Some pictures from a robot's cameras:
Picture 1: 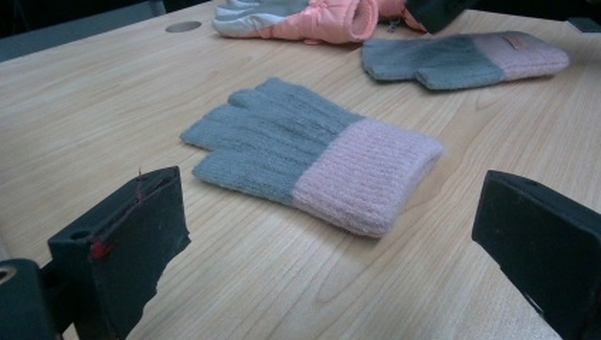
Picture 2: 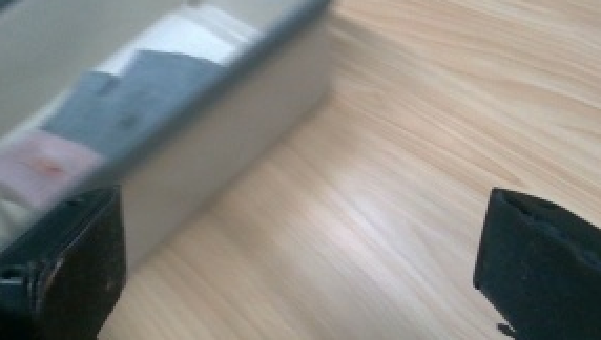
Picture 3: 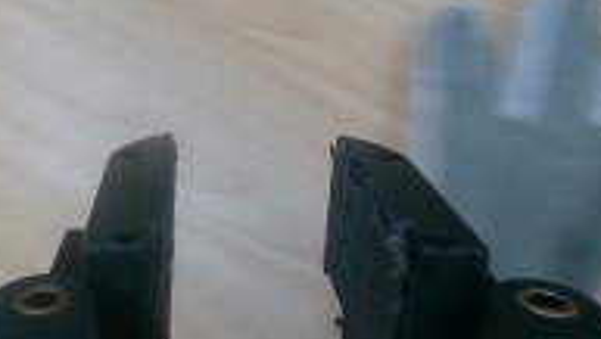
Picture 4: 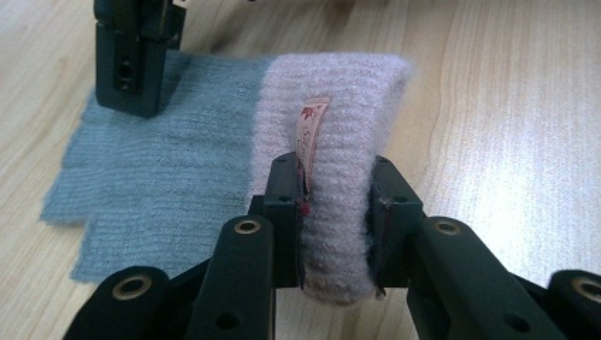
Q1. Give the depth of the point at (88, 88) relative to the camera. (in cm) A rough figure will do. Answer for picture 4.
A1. 19 cm

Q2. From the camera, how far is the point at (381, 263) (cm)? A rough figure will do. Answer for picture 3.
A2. 9 cm

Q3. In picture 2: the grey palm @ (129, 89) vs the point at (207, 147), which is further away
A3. the grey palm @ (129, 89)

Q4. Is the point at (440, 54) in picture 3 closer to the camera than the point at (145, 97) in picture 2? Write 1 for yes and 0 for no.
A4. 1

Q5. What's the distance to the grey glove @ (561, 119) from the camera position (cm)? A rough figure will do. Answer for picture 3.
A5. 24 cm

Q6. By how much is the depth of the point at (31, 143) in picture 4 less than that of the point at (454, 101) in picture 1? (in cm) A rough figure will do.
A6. 6 cm

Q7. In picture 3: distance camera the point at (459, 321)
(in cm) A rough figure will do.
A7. 8 cm

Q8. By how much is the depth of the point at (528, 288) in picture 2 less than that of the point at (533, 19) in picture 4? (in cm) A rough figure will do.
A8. 6 cm

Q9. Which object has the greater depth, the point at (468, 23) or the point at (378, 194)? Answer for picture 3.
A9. the point at (468, 23)

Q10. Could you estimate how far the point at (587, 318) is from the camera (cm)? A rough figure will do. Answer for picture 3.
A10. 7 cm

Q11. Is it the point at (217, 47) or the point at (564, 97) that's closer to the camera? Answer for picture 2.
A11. the point at (564, 97)

